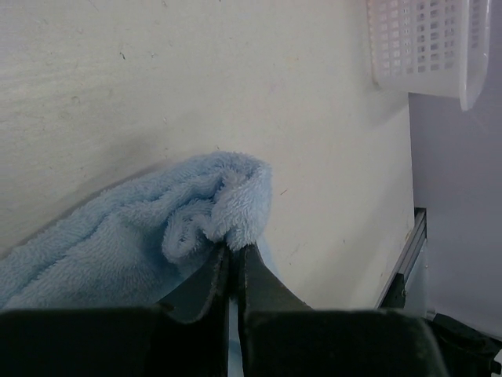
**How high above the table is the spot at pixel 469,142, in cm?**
8 cm

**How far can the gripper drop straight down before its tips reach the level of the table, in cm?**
5 cm

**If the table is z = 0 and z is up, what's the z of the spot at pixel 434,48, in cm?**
8 cm

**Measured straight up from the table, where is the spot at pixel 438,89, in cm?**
8 cm

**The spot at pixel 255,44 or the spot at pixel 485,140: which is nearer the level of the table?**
the spot at pixel 255,44

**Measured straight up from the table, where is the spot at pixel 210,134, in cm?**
0 cm

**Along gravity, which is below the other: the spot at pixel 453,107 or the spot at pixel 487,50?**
the spot at pixel 453,107

